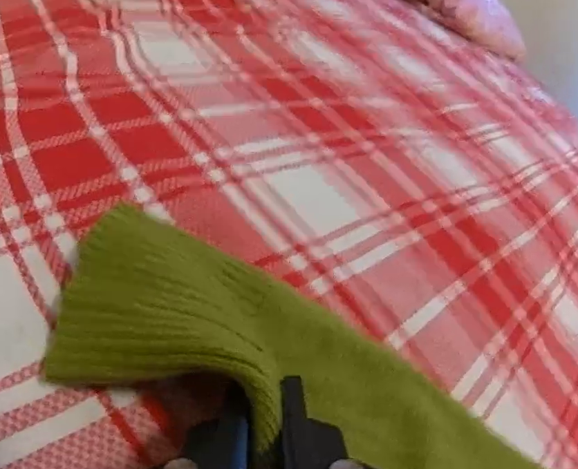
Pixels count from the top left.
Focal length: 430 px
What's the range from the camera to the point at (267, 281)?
Roughly 15.5 cm
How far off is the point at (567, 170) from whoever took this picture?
Roughly 52.6 cm
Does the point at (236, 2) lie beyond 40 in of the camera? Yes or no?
No
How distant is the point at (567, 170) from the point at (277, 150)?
Roughly 51.5 cm
